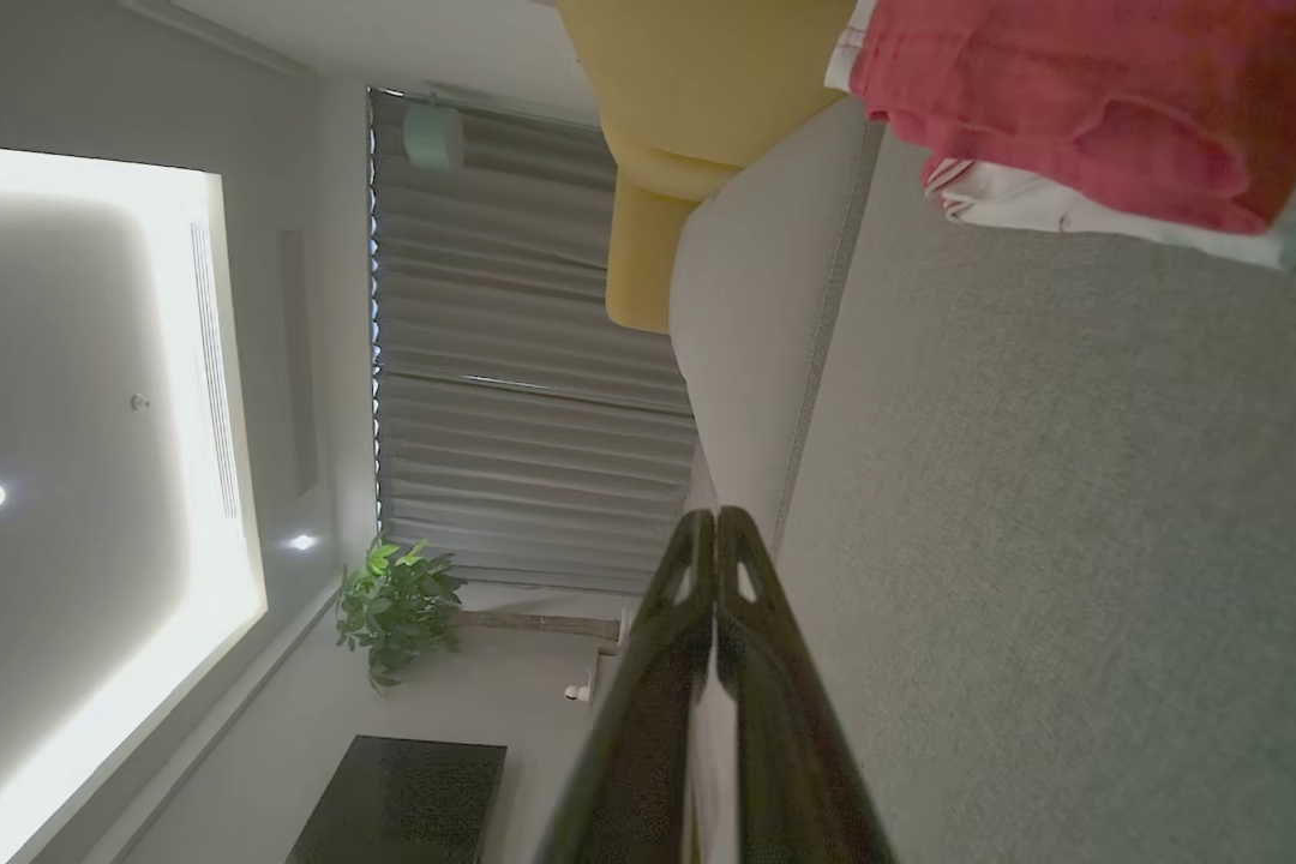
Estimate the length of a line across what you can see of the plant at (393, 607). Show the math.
Physical size ≈ 69.7 cm
Opposite edges: (337, 641), (449, 574)
Size in the image = √((449 − 337)² + (641 − 574)²) = 131 px
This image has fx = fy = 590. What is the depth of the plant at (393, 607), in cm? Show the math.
Distance from the camera = focal length × physical size ÷ size in the image = 590 × 69.7 ÷ 131 = 313.9 cm
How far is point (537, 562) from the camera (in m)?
4.190
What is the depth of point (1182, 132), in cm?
9.8
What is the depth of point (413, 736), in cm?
289.8
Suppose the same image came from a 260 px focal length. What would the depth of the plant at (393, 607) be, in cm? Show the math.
Distance from the camera = focal length × physical size ÷ size in the image = 260 × 69.7 ÷ 131 = 138.3 cm
